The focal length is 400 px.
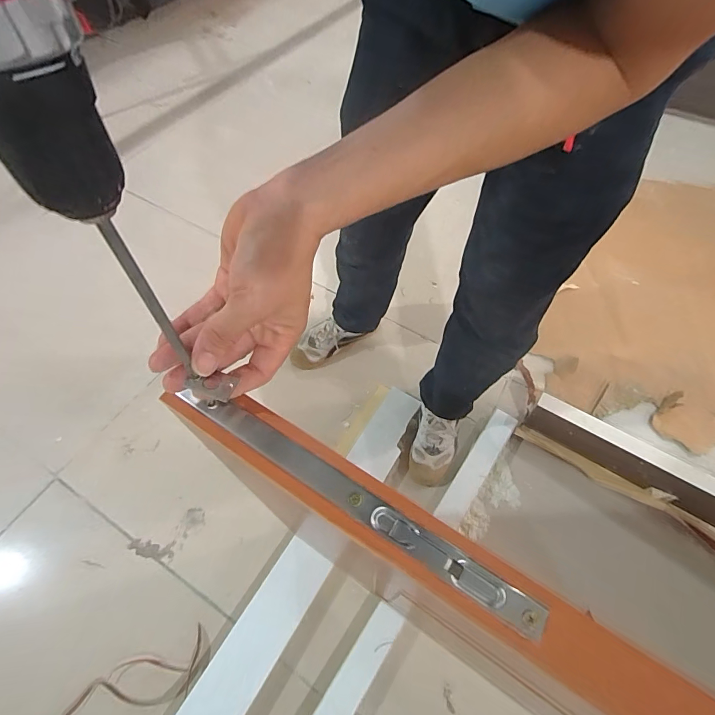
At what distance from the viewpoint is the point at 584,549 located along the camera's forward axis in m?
0.907

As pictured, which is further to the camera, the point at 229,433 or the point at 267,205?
the point at 229,433

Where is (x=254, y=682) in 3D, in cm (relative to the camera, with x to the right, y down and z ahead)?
(-18.7, 59.2, 72.1)

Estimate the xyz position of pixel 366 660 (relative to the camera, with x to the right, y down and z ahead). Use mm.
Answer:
(18, 571, 746)

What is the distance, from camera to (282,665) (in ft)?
2.542

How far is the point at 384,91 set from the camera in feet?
1.542

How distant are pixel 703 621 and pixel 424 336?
0.864 meters

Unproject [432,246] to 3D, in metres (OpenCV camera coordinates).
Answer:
(0.244, -0.359, 1.286)

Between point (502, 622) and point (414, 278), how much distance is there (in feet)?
3.683

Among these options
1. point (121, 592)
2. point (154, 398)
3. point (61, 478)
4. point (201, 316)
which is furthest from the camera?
point (154, 398)

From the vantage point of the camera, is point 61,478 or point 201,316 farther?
point 61,478

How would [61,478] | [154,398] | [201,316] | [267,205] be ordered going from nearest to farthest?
[267,205] < [201,316] < [61,478] < [154,398]

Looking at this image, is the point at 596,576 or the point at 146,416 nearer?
the point at 596,576

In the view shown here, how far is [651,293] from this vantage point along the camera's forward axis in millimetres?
1313

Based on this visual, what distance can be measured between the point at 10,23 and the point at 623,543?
119.7 cm

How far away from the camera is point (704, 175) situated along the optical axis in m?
1.666

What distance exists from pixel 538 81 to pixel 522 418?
0.912m

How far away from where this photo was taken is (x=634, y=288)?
52.02 inches

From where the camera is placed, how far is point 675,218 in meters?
1.529

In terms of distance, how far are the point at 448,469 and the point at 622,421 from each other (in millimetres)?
513

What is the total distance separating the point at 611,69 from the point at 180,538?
1.031m

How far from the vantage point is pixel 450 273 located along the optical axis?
1259 mm

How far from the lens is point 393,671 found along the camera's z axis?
76.8cm
